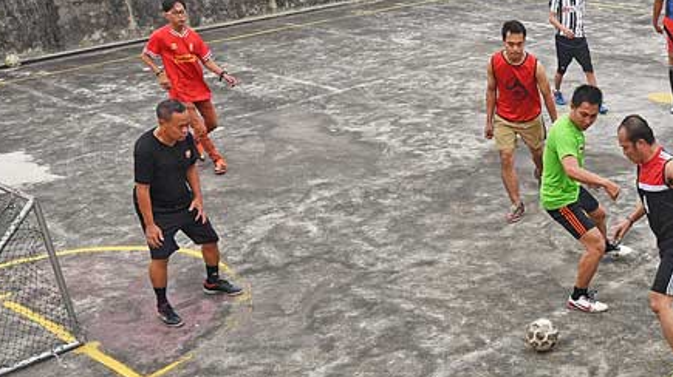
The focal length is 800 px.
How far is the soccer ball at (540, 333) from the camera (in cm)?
542.6
